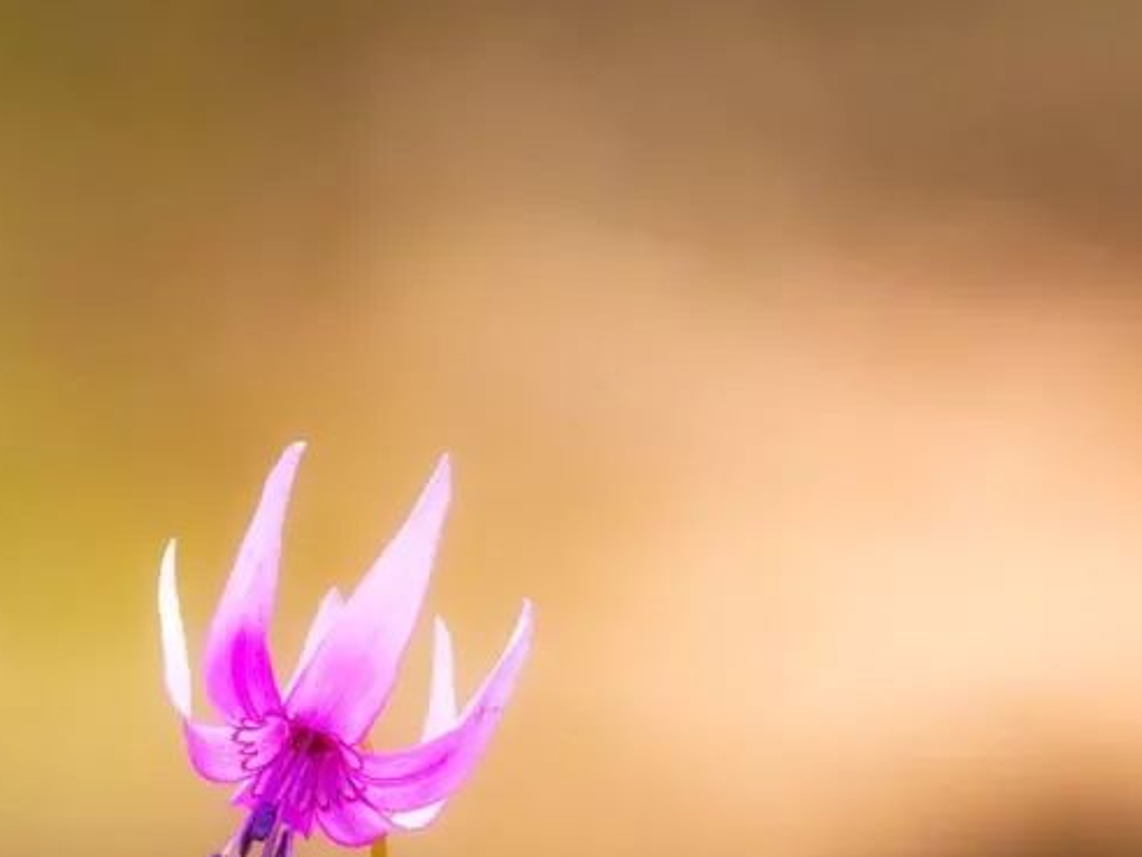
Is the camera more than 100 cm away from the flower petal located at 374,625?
No.
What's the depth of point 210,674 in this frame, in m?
0.501 m or so.
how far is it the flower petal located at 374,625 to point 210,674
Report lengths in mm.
Around 25 mm.
